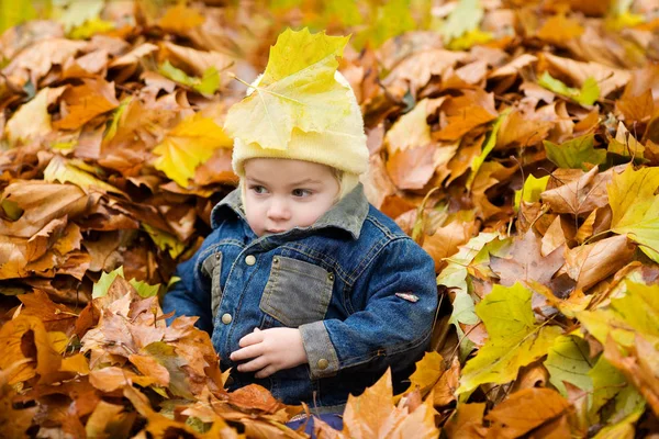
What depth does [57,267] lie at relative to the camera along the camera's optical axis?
7.58ft

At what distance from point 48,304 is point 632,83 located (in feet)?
7.15

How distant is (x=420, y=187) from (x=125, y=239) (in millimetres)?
1061

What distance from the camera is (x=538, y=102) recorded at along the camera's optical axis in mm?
2863

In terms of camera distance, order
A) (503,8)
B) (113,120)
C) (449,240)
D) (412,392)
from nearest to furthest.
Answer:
(412,392), (449,240), (113,120), (503,8)

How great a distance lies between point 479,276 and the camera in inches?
79.4

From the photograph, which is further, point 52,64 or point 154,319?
point 52,64

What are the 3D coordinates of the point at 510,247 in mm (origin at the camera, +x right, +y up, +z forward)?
(511, -79, 2043)

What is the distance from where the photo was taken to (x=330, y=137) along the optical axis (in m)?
2.02

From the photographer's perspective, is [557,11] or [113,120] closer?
[113,120]

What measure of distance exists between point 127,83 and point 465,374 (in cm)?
202

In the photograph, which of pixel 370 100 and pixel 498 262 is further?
pixel 370 100

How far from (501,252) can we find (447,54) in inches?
54.2

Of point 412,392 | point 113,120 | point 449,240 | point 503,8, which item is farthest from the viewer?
point 503,8

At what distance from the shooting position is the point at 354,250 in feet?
6.82

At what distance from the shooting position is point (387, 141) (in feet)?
9.18

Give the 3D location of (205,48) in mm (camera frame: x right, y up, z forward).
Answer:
(-586, 810, 3428)

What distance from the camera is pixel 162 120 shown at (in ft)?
9.23

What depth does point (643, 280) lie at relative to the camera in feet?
5.68

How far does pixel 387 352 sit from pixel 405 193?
2.70 feet

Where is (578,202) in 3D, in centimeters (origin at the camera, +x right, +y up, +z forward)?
(72, 5, 208)

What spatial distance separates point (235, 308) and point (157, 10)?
2314 millimetres

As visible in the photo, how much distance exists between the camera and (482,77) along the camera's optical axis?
297cm
